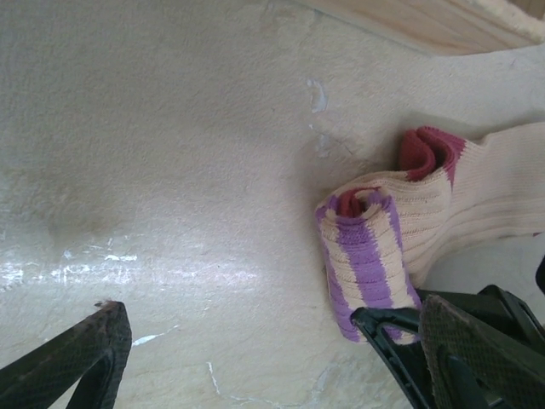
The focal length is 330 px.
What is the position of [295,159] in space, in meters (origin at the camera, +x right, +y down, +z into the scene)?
(0.012, -0.019, 0.151)

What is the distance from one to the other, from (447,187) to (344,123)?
5.8cm

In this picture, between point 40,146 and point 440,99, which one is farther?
point 440,99

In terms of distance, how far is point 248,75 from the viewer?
131 mm

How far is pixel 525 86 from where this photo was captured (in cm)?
20.8

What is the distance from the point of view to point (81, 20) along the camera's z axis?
10.4 centimetres

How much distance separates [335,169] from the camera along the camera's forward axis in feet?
0.532

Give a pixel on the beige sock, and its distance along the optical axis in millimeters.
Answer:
(476, 183), 207 millimeters

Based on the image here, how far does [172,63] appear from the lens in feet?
0.388

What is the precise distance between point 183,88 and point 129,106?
2.0 centimetres

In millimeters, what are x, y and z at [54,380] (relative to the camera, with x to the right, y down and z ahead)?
(-42, 35, 64)

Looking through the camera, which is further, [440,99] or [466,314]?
[440,99]

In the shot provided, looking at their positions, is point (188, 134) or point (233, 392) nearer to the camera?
point (188, 134)

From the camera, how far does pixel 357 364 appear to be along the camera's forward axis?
0.701 feet

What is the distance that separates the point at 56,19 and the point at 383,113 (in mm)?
139

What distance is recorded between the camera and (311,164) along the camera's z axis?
6.12 inches

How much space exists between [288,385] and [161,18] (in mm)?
193

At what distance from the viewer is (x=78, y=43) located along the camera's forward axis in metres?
0.105
